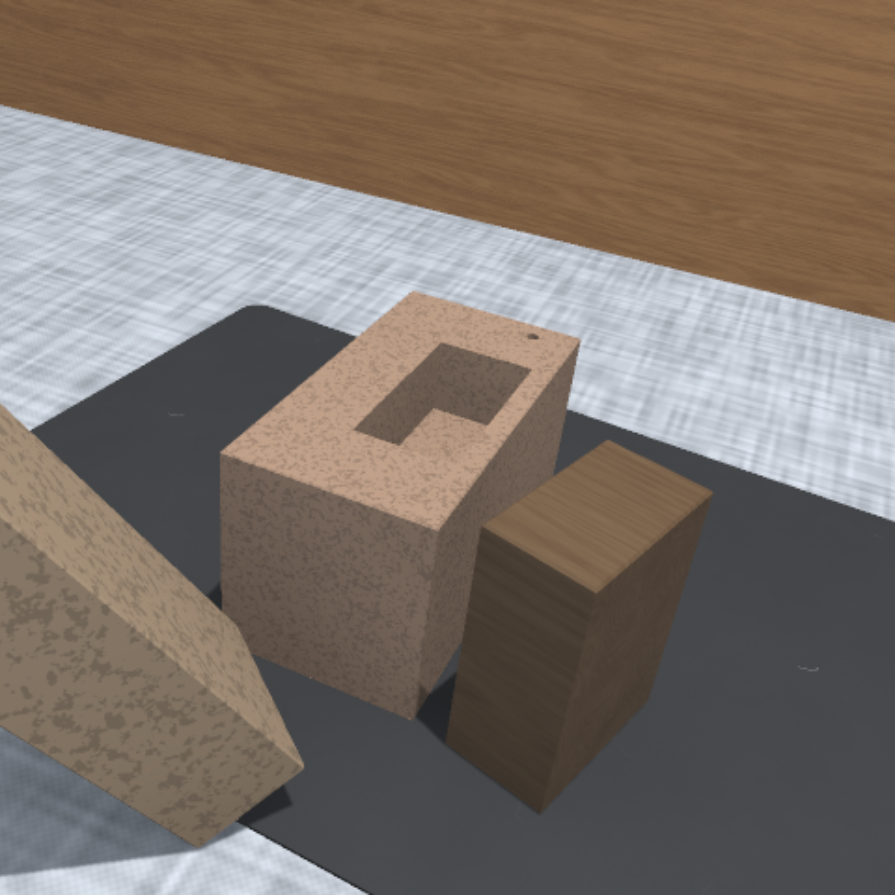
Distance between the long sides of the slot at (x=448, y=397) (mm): 32 mm
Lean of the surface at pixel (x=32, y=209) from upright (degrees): 90°
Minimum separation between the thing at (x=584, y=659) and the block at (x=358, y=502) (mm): 12 mm
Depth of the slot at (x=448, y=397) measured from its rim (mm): 26 mm
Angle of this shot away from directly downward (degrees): 57°
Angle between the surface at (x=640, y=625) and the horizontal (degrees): 90°
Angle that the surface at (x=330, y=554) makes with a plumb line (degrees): 0°
